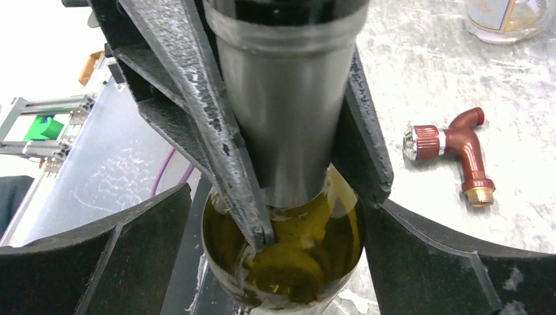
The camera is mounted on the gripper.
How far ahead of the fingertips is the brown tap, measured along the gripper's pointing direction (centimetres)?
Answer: 11.9 cm.
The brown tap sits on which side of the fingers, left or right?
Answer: Right.
